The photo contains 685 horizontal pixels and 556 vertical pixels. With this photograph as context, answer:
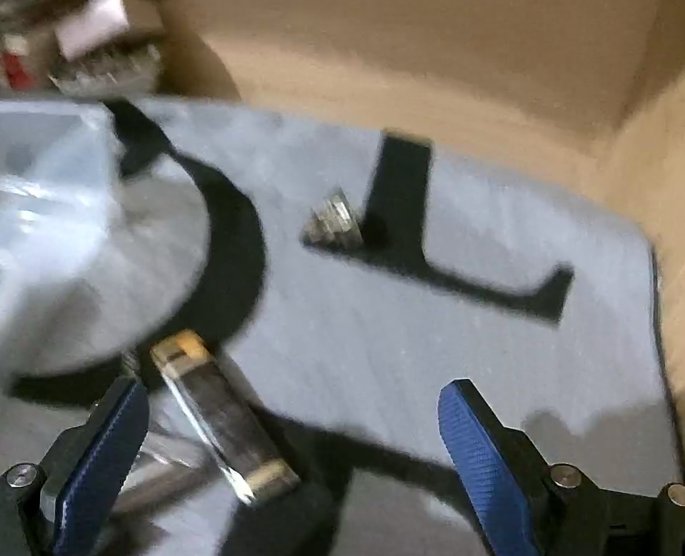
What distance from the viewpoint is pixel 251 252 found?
244 millimetres

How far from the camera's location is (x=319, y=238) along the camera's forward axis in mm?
252

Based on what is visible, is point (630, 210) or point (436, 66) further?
point (436, 66)

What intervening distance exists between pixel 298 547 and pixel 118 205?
0.21 meters

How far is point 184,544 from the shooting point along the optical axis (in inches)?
5.36

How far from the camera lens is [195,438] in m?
0.17

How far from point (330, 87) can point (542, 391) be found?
30.7 centimetres

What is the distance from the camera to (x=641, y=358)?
22.6cm

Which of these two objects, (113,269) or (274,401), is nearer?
(274,401)

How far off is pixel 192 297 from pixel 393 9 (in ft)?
0.92

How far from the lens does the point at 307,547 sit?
0.14 metres

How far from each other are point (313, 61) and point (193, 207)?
0.19 meters

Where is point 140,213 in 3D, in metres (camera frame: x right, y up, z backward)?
(-0.124, 0.040, -0.250)

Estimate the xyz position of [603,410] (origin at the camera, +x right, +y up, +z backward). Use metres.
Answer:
(0.145, -0.072, -0.204)

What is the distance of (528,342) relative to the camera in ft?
0.75

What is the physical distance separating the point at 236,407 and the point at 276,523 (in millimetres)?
51

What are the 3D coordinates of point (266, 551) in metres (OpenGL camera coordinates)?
(-0.026, -0.103, -0.141)

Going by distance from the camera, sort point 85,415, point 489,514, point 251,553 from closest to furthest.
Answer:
point 489,514 → point 251,553 → point 85,415

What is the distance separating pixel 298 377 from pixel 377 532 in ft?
0.26

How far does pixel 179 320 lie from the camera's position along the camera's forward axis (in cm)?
20.5

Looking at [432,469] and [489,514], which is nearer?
[489,514]

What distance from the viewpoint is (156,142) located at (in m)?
0.30

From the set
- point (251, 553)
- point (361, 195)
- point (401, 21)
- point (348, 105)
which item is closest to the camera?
point (251, 553)
